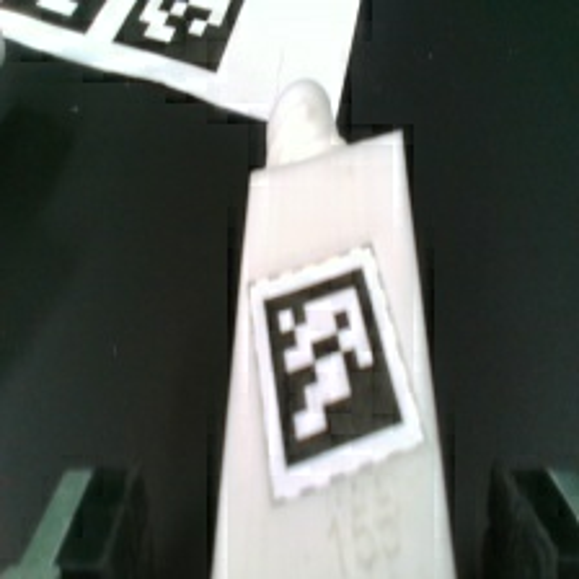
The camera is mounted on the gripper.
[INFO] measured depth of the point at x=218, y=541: 6.1 cm
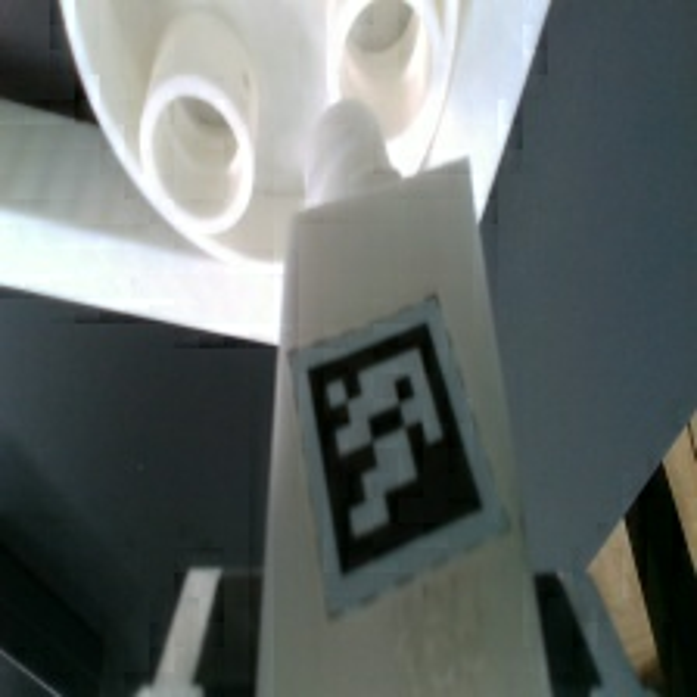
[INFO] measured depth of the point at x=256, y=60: 15.6 cm
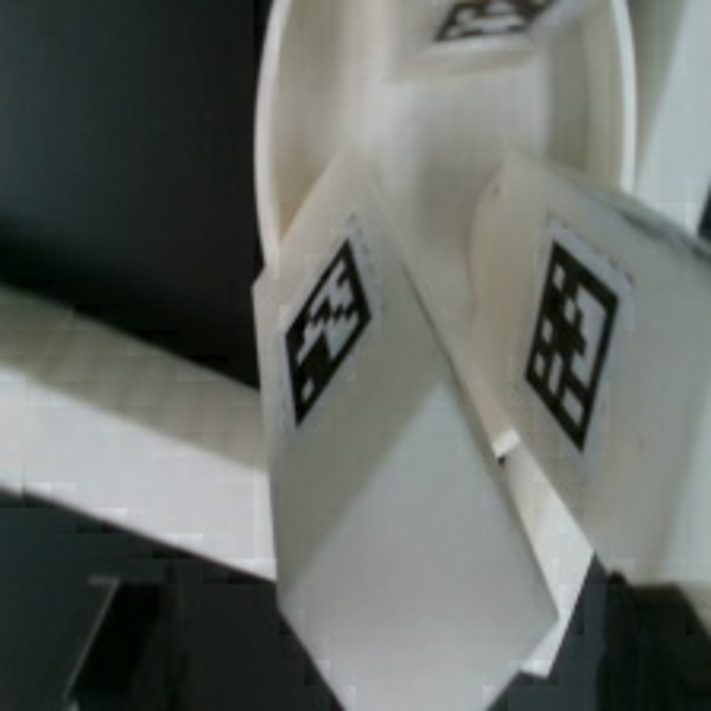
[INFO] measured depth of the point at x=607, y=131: 13.6 cm
